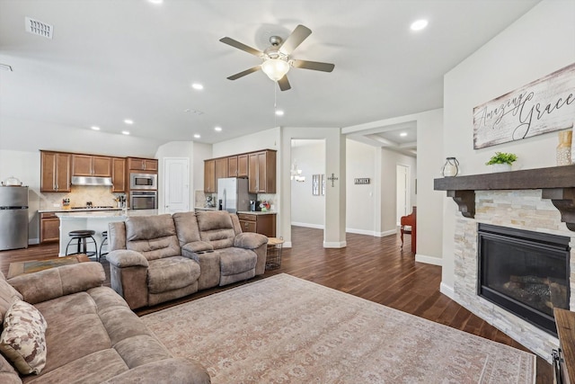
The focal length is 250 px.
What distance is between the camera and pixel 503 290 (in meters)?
2.54

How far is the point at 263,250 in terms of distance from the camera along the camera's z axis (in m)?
3.91

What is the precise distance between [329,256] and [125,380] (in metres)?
4.45

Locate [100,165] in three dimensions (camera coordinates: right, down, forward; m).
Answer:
(-5.30, -0.76, 7.17)

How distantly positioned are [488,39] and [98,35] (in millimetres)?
3900

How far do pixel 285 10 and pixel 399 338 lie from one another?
3030 mm

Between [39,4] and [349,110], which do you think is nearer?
[39,4]

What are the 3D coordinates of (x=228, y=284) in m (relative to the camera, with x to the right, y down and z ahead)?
(-0.83, 1.30, 3.56)

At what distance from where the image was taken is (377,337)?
228 centimetres

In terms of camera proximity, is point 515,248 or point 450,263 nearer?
point 515,248

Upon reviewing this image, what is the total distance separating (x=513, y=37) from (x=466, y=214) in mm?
1779

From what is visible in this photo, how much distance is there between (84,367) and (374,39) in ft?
10.7

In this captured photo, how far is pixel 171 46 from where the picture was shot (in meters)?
2.69

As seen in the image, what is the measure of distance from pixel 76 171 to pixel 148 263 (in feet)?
18.5

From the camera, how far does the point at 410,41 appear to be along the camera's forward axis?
8.45 ft

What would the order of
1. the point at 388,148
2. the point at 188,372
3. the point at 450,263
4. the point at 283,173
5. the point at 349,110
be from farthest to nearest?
1. the point at 388,148
2. the point at 283,173
3. the point at 349,110
4. the point at 450,263
5. the point at 188,372

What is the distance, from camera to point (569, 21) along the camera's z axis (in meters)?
1.91

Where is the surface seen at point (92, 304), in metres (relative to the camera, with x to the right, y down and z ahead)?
(-1.48, 0.85, 1.92)

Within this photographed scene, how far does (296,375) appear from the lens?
5.95 ft

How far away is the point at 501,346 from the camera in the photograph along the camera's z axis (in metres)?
2.16

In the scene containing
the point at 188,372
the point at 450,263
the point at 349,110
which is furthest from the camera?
the point at 349,110

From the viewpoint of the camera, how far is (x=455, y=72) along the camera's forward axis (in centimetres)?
309
